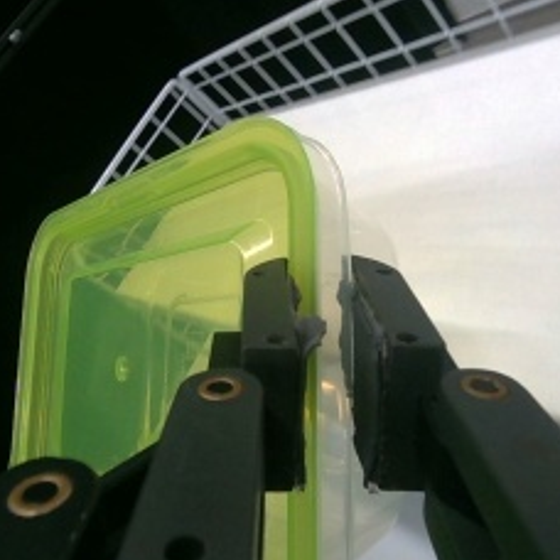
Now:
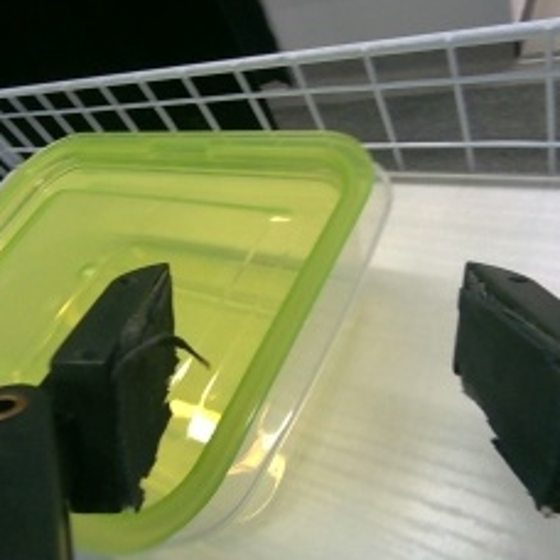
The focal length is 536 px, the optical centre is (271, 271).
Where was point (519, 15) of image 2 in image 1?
out of view
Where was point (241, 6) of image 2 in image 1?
out of view
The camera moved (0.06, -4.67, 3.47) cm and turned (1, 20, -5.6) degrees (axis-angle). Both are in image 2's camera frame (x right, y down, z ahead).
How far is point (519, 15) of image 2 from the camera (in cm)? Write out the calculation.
In image 1: out of view, so can't triangulate
Depth ≈ 149.3 cm
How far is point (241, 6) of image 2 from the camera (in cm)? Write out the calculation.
In image 1: out of view, so can't triangulate
Depth ≈ 159.9 cm
